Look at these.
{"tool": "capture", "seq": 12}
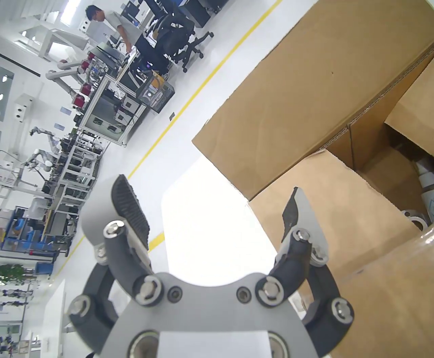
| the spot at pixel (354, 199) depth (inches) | 6.0 |
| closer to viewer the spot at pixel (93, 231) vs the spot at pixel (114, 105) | spot at pixel (93, 231) |
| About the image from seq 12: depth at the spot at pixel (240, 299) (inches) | 2.4 |
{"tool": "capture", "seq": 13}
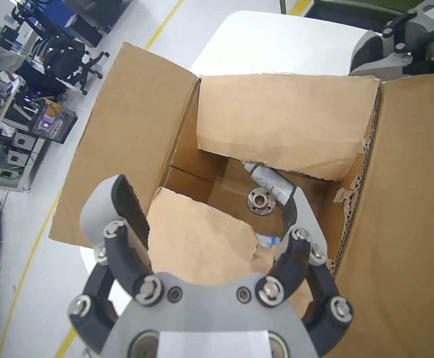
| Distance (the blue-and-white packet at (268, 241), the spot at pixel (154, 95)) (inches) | 12.3 |
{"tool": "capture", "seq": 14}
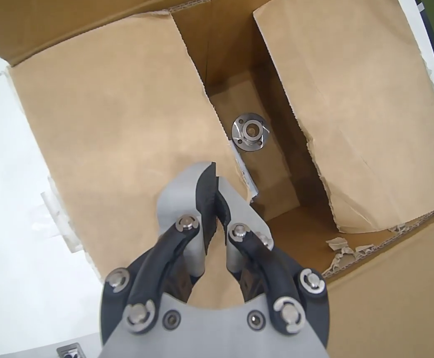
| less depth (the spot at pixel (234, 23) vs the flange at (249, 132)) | spot at pixel (234, 23) |
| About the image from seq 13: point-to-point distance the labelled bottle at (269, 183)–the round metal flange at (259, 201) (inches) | 2.2 |
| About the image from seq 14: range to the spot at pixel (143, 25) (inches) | 5.3 |
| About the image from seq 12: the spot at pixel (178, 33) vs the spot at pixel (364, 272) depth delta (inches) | 85.0 |
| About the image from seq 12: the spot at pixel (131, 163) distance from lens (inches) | 110.8 |
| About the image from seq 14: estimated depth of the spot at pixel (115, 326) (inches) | 2.4 |
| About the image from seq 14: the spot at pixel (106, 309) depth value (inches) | 2.5 |
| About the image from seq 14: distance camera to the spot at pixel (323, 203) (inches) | 11.3 |
